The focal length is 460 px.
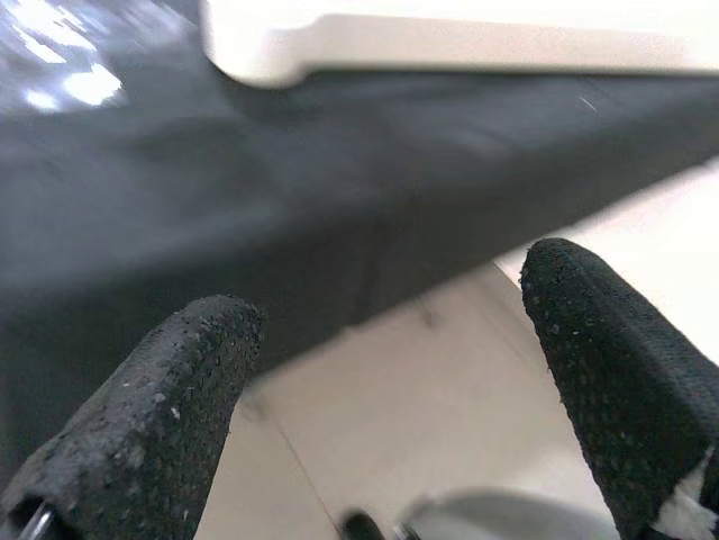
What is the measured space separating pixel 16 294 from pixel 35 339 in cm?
1.7

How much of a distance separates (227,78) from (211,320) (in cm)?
18.4

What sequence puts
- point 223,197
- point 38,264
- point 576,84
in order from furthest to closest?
point 576,84
point 223,197
point 38,264

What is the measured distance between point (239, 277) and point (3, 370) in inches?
3.30

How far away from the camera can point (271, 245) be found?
0.19 m

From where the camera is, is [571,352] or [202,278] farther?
[202,278]

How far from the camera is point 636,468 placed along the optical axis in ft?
0.21

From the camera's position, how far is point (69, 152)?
0.17 metres

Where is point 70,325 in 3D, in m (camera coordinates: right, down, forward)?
(-0.101, 0.019, 0.155)

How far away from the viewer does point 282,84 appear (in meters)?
0.24

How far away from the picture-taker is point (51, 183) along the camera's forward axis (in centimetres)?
16.1

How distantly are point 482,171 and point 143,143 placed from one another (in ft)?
0.58

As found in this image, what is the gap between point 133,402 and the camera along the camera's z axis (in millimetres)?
61

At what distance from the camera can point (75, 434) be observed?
57 mm

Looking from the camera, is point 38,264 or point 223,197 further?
point 223,197

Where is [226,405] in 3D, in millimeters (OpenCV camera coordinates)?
(-25, 24, 82)

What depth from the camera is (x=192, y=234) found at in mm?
173

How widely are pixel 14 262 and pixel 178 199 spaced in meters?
0.06

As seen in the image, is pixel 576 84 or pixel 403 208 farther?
pixel 576 84

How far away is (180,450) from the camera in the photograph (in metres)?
0.07

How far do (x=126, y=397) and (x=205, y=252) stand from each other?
4.71 inches

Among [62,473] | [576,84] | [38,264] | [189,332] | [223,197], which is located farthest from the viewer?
[576,84]

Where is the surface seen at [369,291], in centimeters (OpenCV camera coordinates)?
(0.2, 1.3, 26.5)
